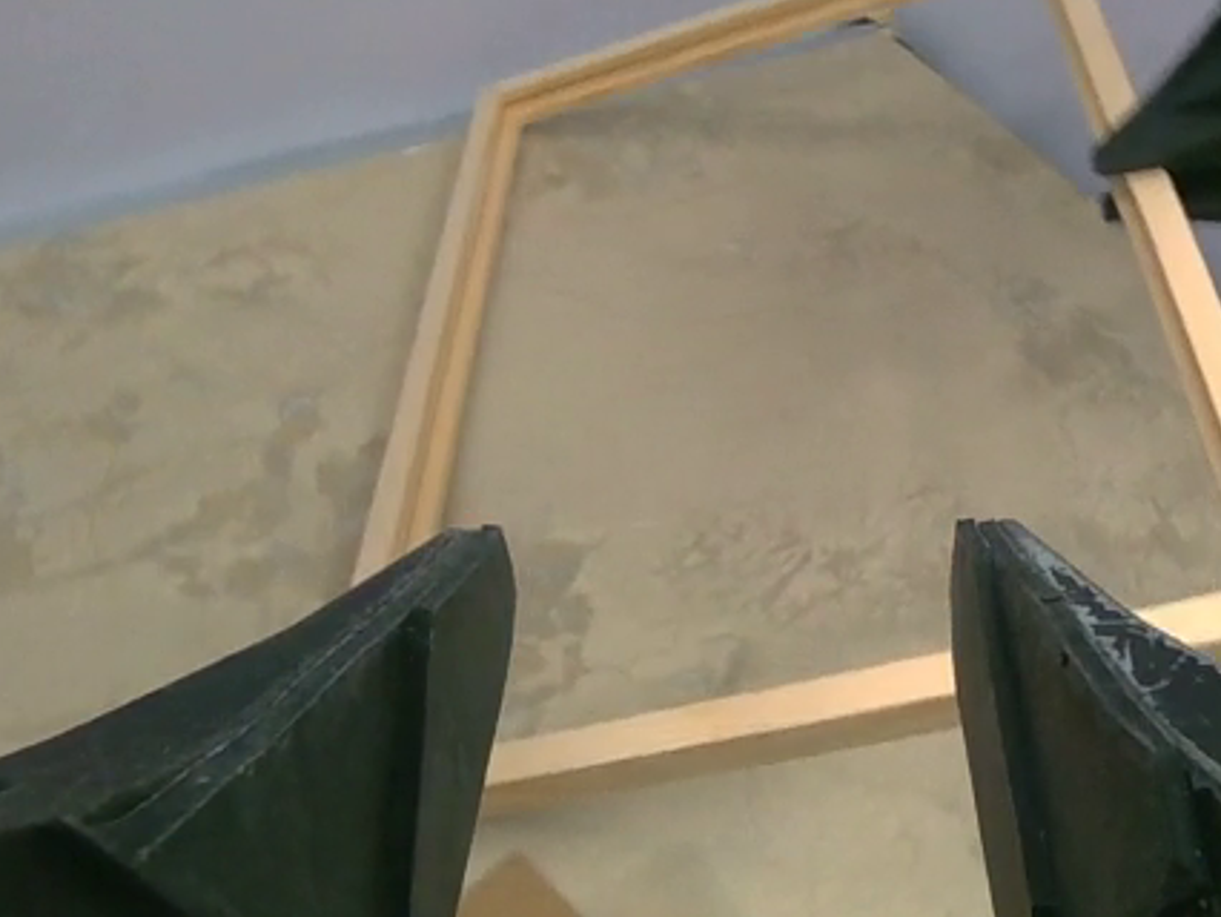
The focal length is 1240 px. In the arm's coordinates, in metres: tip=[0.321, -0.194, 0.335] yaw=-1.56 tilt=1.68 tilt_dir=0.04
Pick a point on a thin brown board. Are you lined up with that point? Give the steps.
Thin brown board: pixel (875, 703)
Where the gripper would land if lowered vertically: below the picture
Gap right in the picture: about 0.084 m
Gap up in the picture: about 0.101 m
Picture right, in the arm's axes = (cos(yaw), sin(yaw)) = (cos(-1.56), sin(-1.56)) = (0.011, -1.000)
Picture up, in the arm's axes = (-sin(yaw), cos(yaw)) = (1.000, 0.011)
Move = gap right * picture right + gap up * picture up = 0.084 * (0.011, -1.000) + 0.101 * (1.000, 0.011) = (0.102, -0.083) m
New position = tip + move = (0.321, -0.194) + (0.102, -0.083) = (0.423, -0.277) m
Length of the move = sqrt(0.102^2 + (-0.083)^2) = 0.132 m
Lined up (within 0.02 m)? 0.132 >= 0.02, so no
